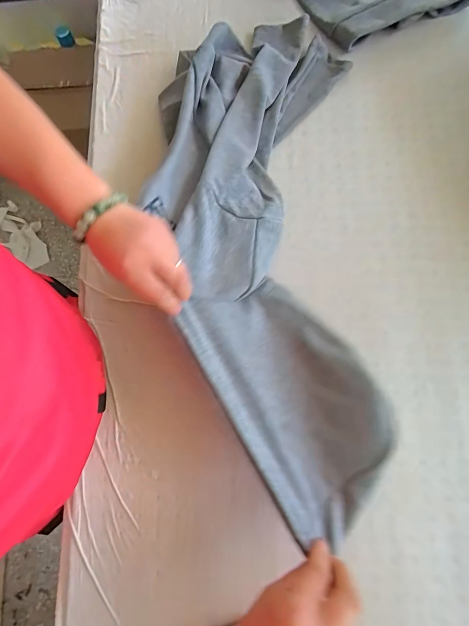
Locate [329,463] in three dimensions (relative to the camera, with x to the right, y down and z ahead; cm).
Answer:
(10.6, 17.0, 39.5)

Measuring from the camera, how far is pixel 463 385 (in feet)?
1.575

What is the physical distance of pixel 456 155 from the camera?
0.567m

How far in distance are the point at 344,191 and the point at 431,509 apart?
17.78 inches

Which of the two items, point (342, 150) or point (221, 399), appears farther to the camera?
point (342, 150)

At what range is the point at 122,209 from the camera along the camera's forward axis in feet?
1.185

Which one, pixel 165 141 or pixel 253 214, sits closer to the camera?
pixel 253 214

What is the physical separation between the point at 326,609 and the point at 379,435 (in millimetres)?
166

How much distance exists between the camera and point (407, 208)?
53.4cm

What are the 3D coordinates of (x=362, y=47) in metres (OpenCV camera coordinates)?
(0.207, -0.434, 0.581)

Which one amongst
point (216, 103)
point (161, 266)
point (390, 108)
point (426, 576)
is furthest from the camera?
point (390, 108)

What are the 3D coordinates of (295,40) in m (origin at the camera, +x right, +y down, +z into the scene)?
(0.097, -0.441, 0.569)

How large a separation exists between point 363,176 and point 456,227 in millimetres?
155

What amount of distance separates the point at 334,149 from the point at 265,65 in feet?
0.546

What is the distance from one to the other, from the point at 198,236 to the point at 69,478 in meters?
0.316

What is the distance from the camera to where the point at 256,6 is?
2.014 ft

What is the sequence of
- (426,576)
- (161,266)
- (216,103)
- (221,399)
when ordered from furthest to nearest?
(216,103) → (426,576) → (221,399) → (161,266)

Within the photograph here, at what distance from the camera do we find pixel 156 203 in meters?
0.428

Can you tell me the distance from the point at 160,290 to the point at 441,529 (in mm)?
455

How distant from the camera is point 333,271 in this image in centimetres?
51.0

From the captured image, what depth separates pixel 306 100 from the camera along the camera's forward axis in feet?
1.858

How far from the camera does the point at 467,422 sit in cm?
46.8

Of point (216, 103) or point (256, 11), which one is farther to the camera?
point (256, 11)
